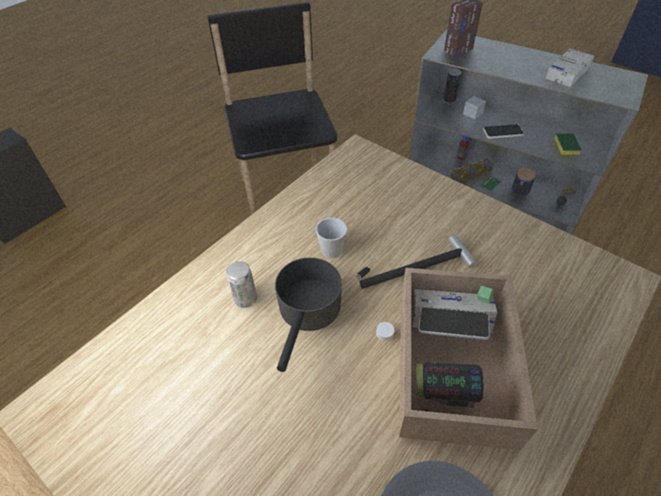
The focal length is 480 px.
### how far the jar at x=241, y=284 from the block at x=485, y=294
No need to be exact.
598 mm

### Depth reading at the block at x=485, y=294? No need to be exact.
1163 mm

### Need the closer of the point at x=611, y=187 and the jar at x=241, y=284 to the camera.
the jar at x=241, y=284

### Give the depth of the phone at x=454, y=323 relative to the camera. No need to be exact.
1119 mm

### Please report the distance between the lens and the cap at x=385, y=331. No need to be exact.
1205 mm

